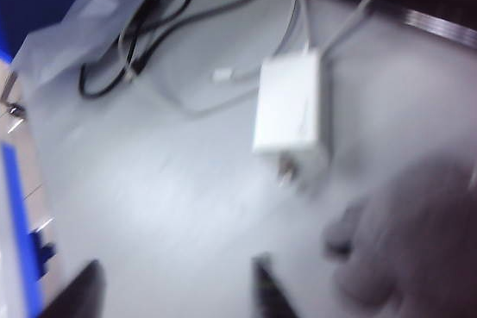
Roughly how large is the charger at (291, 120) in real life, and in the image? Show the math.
True span ≈ 8.4 cm
Endpoints: (291, 53), (291, 177)
Span in the image = 177 − 53 = 124 px
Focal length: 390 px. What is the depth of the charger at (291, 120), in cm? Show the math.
Distance from the camera = focal length × true span / span in the image = 390 × 8.4 / 124 = 26.4 cm
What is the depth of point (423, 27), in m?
0.252
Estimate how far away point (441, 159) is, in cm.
22.3
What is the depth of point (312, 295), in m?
0.222
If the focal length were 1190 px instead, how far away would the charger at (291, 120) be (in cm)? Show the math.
Distance from the camera = focal length × true span / span in the image = 1190 × 8.4 / 124 = 80.6 cm
